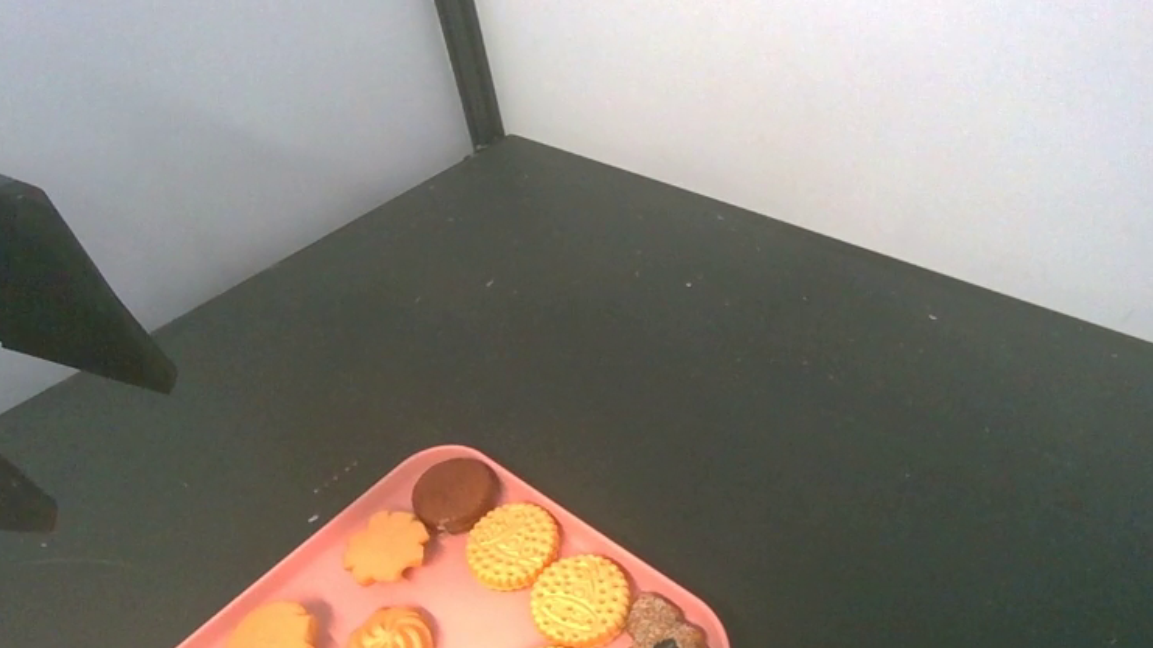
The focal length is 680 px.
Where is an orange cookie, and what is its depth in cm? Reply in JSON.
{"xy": [582, 588], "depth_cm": 32.3}
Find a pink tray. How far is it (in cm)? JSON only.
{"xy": [486, 626], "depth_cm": 32.4}
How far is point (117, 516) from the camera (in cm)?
40.3
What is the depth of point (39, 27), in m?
0.461
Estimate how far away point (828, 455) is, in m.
0.379
